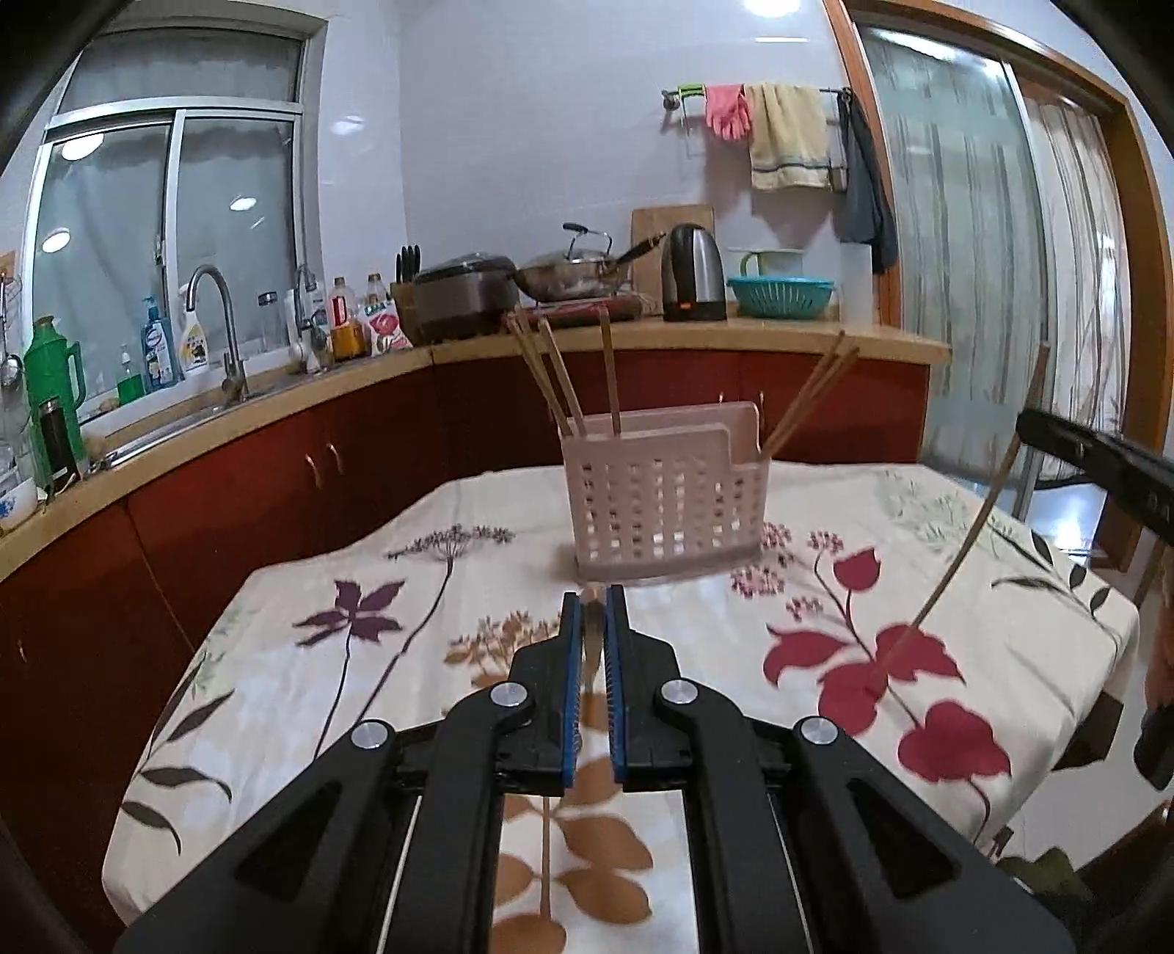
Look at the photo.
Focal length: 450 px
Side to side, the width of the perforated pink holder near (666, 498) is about 17.8 cm.
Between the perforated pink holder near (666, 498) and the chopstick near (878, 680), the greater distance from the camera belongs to the perforated pink holder.
